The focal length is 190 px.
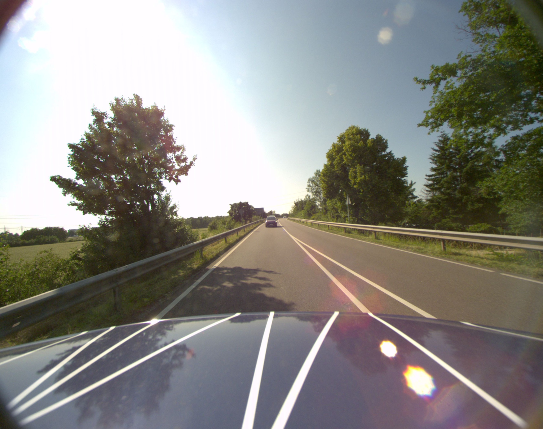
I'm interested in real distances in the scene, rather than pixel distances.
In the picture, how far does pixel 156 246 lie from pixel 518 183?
566 inches

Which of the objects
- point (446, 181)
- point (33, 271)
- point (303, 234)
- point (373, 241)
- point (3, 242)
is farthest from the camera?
point (446, 181)

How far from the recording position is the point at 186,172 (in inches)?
377

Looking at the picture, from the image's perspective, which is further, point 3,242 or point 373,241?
point 373,241

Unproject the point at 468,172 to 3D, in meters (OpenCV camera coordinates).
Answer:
(29.44, -6.55, 28.60)

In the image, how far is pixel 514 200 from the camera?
712 cm

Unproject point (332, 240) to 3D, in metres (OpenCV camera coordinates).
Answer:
(3.77, 1.51, 11.90)

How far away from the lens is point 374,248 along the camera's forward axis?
354 inches

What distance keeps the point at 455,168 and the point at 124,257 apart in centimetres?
4164

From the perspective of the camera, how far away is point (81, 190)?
7.07 metres

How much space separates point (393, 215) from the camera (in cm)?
1697

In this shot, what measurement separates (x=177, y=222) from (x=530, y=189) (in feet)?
50.4

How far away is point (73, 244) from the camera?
51.9 metres

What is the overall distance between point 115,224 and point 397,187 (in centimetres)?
1968

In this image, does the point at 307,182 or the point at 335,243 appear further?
the point at 307,182

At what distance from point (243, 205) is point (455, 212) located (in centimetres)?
3975

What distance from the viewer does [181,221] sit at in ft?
34.3

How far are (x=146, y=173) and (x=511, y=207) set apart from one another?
605 inches

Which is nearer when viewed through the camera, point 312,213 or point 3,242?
point 3,242

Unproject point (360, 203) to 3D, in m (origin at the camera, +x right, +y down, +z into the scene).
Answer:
(8.70, -1.25, 18.78)

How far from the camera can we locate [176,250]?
29.2 ft

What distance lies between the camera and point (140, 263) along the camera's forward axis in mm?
6852

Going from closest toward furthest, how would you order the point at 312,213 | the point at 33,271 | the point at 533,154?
the point at 33,271 < the point at 533,154 < the point at 312,213
